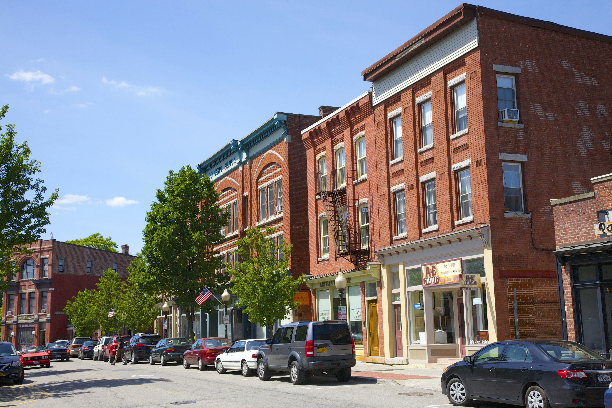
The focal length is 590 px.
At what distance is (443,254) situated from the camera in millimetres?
22188

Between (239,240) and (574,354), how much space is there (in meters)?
20.0

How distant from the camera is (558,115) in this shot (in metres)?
21.6

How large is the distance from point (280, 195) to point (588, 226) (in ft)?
69.3

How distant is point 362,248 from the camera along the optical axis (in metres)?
27.7

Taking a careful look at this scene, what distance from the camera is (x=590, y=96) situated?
73.4 ft

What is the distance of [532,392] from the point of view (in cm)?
1108

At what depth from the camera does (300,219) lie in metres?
34.2

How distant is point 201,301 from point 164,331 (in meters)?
14.4

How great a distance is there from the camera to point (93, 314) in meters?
59.8

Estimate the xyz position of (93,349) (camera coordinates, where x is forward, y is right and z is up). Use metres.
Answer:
(46.03, -16.59, -11.33)

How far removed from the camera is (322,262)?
3064 cm

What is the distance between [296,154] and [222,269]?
12.6 metres

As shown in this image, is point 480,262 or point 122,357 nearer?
point 480,262

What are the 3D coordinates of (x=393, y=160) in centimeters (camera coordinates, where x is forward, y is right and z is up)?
(2550, 379, 186)

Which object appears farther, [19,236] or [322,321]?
[19,236]

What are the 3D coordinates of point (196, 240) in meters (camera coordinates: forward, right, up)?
(36.28, -6.76, -2.24)

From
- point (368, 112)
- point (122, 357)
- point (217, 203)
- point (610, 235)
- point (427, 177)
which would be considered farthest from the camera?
point (217, 203)

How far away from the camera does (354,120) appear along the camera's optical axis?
28531 mm

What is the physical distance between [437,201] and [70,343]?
47.4m

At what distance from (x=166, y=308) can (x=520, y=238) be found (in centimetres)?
3198

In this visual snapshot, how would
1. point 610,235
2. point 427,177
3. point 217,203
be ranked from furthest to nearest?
point 217,203 → point 427,177 → point 610,235
